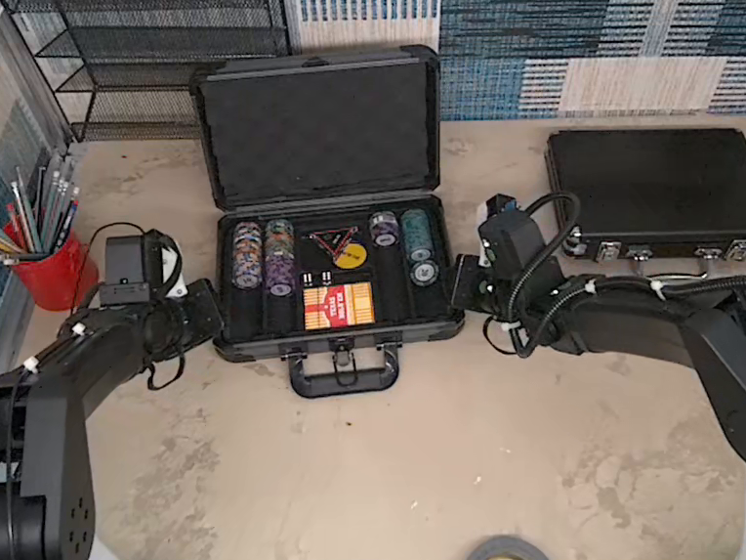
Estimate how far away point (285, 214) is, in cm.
107.7
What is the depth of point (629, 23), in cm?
113.5
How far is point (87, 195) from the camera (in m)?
1.16
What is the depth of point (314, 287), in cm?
101.1
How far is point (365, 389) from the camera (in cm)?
93.3
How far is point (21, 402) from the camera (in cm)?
50.3
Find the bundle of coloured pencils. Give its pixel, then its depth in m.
(38, 219), 0.978 m
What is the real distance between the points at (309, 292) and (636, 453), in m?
0.46
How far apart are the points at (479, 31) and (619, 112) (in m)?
0.31
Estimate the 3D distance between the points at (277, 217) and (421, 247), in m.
0.21
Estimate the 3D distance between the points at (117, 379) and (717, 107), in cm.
106.2
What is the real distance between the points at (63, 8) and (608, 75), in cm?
84.2
